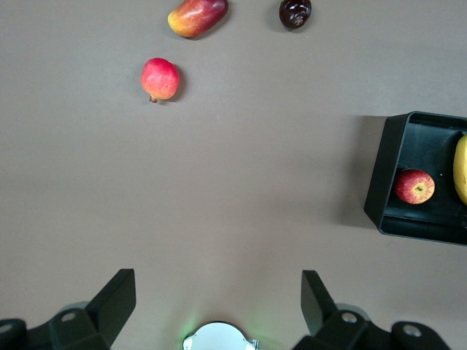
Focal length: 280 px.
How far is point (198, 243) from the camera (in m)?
0.688
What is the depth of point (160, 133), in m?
0.634
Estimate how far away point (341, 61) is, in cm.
58.6
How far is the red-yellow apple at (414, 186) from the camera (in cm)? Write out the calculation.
True size ≈ 7.1 cm
Edge pixels: (414, 169), (414, 203)
Apparent size = 203 - 169 = 34 px
Distance from the camera = focal length · true size / apparent size = 280 · 7.1 / 34 = 58.5 cm
